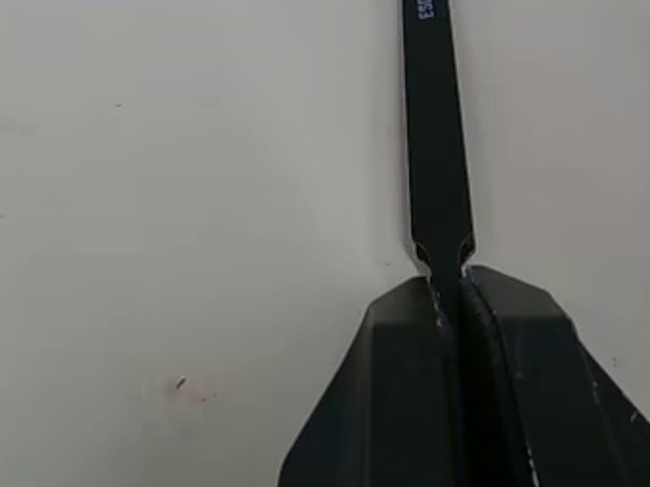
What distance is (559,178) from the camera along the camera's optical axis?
0.114 metres

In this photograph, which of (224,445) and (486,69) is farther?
(486,69)

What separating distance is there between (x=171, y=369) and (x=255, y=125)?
43 millimetres

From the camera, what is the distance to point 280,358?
4.00 inches

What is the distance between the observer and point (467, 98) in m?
0.124

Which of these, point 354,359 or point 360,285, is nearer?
point 354,359

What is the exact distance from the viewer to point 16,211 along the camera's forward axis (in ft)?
0.394

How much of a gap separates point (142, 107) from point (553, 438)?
0.092 meters

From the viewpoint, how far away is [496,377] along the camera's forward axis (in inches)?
2.71

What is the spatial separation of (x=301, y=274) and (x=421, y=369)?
0.042m

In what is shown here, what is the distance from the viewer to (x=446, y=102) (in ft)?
0.389

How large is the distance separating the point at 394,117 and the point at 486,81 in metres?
0.018

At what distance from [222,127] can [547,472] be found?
82 mm

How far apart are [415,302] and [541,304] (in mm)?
13

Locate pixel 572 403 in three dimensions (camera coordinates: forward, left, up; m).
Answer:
(0.065, -0.022, -0.014)

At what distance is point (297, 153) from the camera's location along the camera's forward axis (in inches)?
4.74

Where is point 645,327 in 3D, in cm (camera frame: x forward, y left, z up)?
(9.9, -4.3, -1.1)

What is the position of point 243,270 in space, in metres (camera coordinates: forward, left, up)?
(0.110, 0.011, -0.004)

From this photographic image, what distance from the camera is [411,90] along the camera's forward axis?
0.395 ft

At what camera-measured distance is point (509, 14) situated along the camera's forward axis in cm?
13.6
